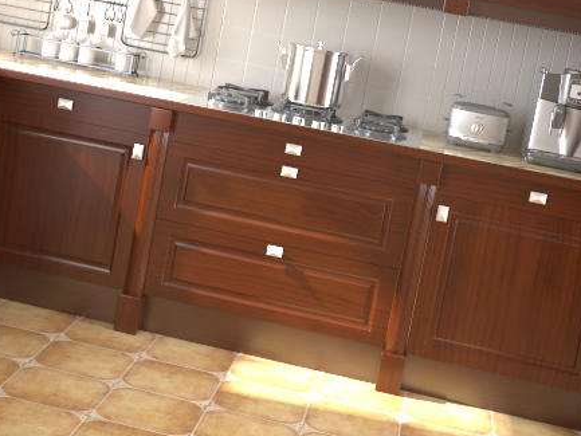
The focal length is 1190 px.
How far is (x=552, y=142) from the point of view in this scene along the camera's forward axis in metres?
4.02

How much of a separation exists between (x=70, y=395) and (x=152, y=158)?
0.90m

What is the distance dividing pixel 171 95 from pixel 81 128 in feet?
1.07

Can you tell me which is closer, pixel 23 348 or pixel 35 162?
pixel 23 348

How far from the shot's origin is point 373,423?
3.69 m

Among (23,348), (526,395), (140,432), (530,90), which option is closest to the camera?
(140,432)

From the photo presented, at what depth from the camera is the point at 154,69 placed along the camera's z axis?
452 centimetres

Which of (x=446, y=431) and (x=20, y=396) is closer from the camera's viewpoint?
(x=20, y=396)

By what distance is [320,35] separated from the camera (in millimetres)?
4415

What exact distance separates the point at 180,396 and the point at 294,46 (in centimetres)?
127

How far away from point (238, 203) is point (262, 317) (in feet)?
1.29

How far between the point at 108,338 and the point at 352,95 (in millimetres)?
1288

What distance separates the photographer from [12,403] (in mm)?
3290

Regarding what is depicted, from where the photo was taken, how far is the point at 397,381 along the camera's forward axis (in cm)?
396

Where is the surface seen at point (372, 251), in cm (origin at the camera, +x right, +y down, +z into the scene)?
(27, 11, 394)

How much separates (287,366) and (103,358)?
0.64 m

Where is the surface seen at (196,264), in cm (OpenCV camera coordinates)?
(-32, 16, 403)

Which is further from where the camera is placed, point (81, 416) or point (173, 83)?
point (173, 83)

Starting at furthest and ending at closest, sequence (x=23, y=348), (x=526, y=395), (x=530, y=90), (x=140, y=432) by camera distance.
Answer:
(x=530, y=90), (x=526, y=395), (x=23, y=348), (x=140, y=432)

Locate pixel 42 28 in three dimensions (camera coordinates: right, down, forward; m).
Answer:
(-0.97, -0.73, 4.53)

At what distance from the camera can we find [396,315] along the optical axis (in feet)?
13.0

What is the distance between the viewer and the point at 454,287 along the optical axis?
3.93m

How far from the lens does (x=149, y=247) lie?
403 centimetres
